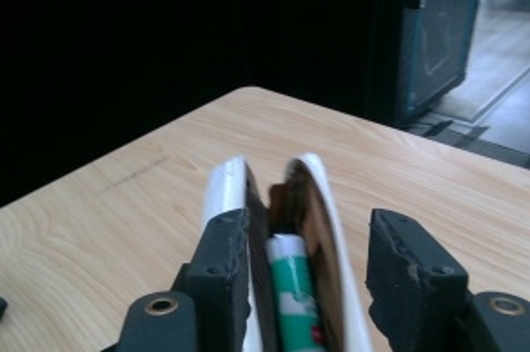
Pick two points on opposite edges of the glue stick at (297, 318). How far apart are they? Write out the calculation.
Real size ≈ 1.8 cm
Endpoints: (277, 322), (318, 315)
Size in the image = sqrt((318 - 277)^2 + (322 - 315)^2) = 42 px
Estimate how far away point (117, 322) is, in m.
0.298
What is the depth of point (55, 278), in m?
0.341
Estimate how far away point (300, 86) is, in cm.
143.3
